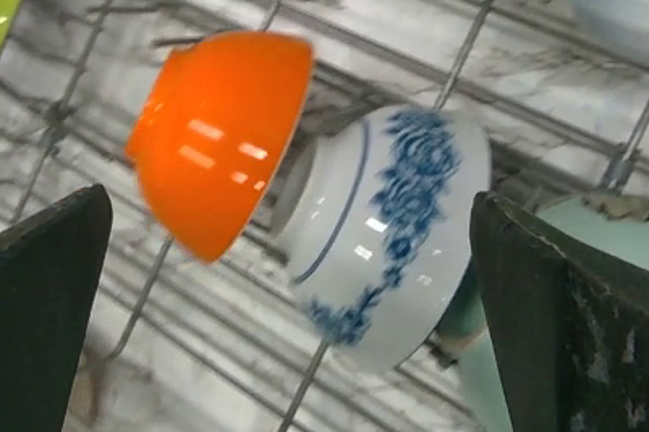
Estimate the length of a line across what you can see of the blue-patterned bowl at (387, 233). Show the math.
Actual size ≈ 10.2 cm
Edges: (323, 339), (433, 110)
Size in pixels = sqrt((433 - 323)^2 + (339 - 110)^2) = 254 px
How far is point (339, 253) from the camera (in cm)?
23.6
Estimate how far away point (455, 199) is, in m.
0.23
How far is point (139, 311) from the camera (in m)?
0.41
